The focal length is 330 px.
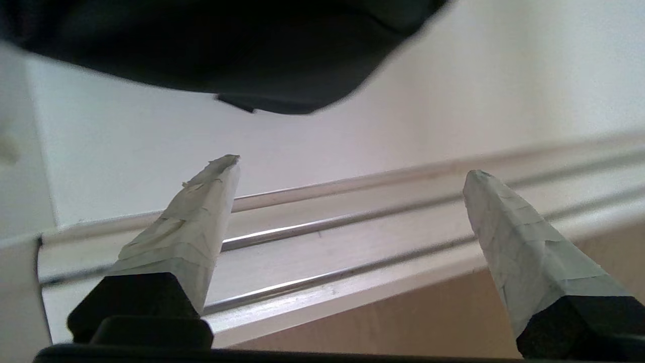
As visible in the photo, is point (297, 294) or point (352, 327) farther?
point (352, 327)

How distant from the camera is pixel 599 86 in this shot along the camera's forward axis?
0.37 meters

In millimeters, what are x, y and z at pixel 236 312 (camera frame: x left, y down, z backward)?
(62, 89, -229)

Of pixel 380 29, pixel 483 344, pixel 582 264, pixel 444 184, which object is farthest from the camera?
pixel 483 344

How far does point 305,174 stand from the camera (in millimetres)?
250

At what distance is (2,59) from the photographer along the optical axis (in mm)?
172

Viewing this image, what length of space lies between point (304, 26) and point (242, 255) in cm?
15.4

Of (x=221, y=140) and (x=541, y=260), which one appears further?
(x=221, y=140)

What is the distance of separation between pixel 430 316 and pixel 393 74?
0.852 feet

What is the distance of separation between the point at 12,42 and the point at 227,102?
112mm

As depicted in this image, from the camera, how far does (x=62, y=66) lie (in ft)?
0.65

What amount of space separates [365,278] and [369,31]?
0.604 ft

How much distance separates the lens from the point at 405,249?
0.916 feet

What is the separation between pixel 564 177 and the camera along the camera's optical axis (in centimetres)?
34.9

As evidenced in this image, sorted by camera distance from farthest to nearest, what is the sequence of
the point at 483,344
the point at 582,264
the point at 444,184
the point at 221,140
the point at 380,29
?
the point at 483,344 > the point at 444,184 > the point at 221,140 > the point at 380,29 > the point at 582,264

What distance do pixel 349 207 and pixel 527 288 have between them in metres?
0.18

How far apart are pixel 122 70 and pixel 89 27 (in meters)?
0.03

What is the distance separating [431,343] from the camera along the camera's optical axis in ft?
1.18

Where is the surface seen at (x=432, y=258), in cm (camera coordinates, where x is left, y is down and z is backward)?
(-9.5, 6.4, -28.8)

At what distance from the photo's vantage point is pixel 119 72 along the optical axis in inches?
7.12

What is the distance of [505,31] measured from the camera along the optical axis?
325 mm

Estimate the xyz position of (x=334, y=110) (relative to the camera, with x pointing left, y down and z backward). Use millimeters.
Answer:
(-8, -60, -260)

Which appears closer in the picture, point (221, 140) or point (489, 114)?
point (221, 140)
